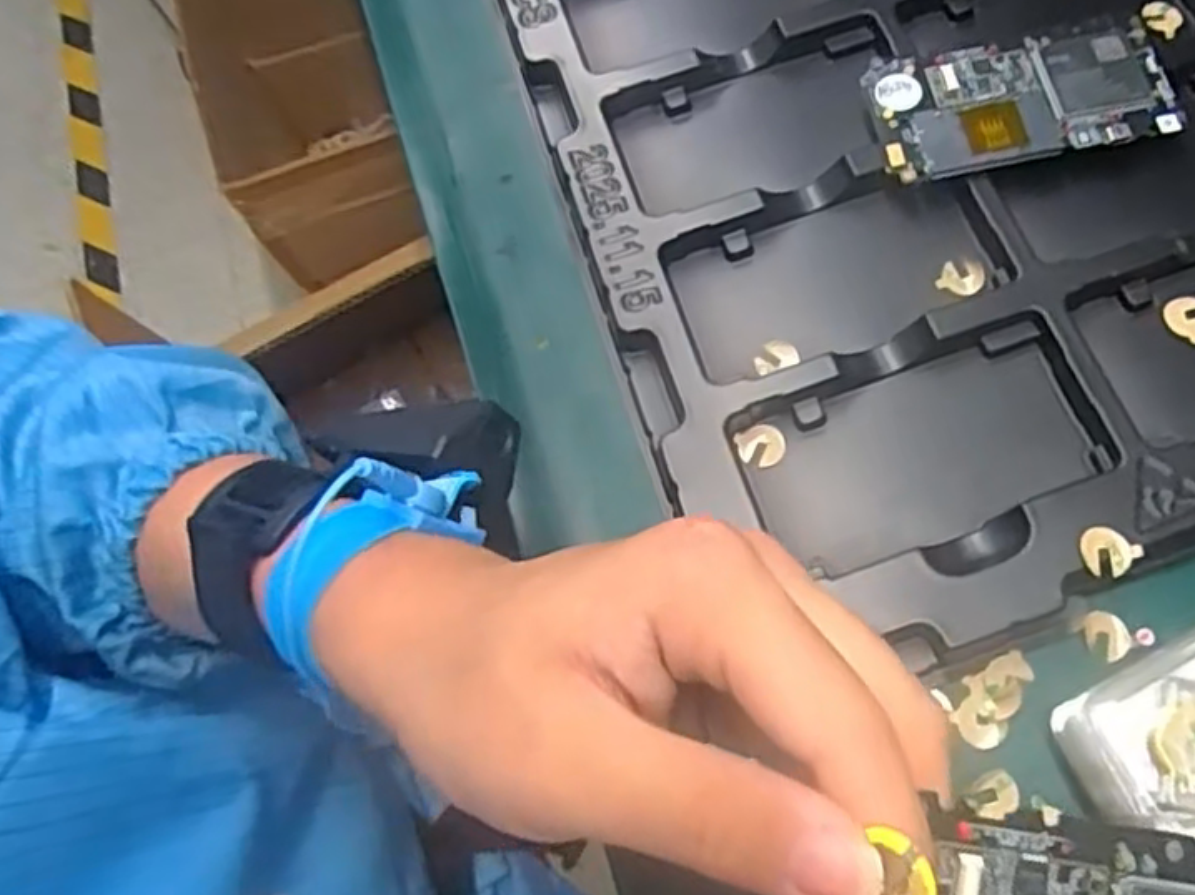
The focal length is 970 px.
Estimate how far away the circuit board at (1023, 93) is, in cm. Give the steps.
Endpoints: (874, 128), (1166, 73)
True span ≈ 12.8 cm
Apparent span = √((1166 − 874)² + (128 − 73)²) = 297 px
Depth = focal length × true span ÷ apparent span = 970 × 12.8 ÷ 297 = 41.8 cm
